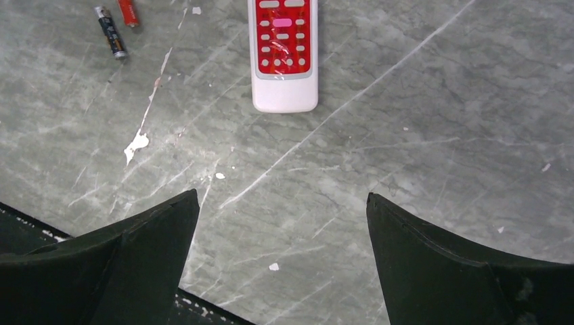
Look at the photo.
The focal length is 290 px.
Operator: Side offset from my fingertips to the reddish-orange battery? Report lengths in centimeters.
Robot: left: 12.8
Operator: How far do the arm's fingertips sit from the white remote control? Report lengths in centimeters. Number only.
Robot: 13.7
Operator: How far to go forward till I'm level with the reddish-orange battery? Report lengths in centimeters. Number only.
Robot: 15.8
